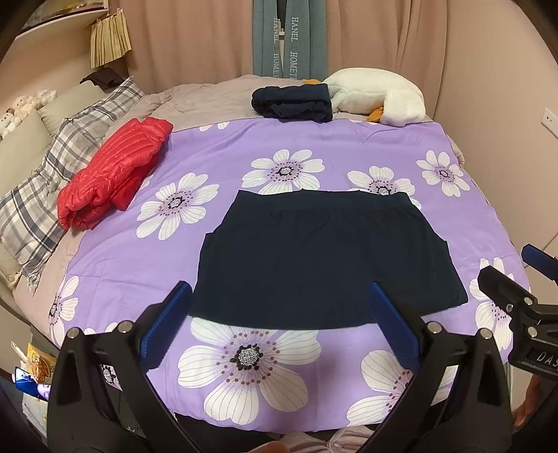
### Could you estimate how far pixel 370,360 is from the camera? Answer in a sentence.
It's roughly 28.6 cm from the lens.

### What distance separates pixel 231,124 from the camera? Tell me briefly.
Around 74.9 cm.

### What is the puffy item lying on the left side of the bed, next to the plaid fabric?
It is a red quilted garment that looks like a puffer jacket.

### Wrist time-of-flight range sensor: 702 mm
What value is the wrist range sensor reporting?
702 mm

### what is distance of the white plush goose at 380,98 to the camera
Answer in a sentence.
The camera is 69.9 cm from the white plush goose at 380,98.

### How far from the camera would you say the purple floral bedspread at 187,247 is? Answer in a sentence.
The depth is 47.2 cm.

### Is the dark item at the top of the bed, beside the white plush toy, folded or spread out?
Folded

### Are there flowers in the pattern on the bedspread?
Yes

